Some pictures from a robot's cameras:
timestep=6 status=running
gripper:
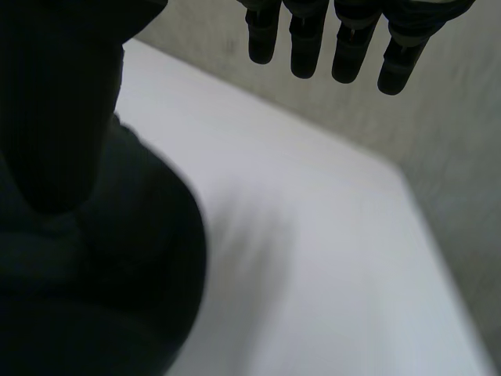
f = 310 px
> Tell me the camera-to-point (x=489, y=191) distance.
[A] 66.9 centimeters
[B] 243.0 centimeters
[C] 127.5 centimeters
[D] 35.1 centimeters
A
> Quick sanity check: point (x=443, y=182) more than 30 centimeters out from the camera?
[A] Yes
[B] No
A
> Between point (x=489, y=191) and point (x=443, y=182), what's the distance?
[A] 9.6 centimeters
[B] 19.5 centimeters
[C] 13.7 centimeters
A
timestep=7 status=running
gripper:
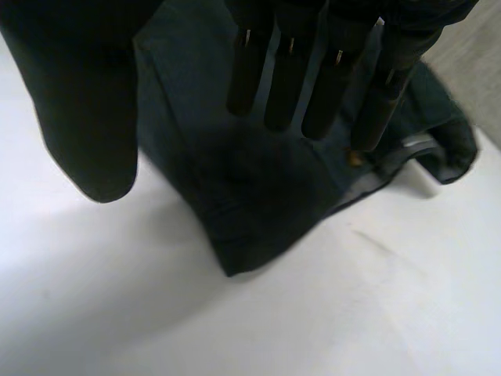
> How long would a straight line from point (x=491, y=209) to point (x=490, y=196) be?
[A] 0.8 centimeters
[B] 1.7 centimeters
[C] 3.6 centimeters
C
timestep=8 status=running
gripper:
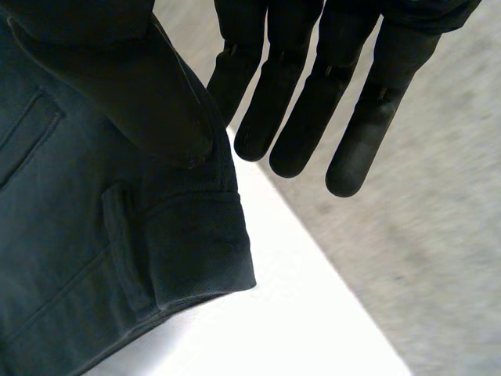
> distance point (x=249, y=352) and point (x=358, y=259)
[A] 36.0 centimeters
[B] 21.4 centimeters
A
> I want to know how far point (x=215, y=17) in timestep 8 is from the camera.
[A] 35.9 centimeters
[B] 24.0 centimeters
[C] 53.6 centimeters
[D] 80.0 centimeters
D
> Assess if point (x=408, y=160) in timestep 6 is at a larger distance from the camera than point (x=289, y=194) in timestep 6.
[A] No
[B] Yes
B
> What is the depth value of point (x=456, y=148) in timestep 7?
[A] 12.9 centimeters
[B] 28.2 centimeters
B
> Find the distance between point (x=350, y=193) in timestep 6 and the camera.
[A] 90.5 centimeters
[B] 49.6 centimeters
B
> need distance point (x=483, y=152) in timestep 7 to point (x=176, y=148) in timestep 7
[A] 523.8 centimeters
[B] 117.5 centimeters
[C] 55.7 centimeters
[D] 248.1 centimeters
C
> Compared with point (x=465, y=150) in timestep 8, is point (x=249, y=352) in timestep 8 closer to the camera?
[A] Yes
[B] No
A
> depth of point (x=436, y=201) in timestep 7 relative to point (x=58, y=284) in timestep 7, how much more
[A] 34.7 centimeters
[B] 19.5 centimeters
B
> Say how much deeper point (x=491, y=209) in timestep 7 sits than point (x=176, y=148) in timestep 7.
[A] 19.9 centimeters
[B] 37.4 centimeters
A
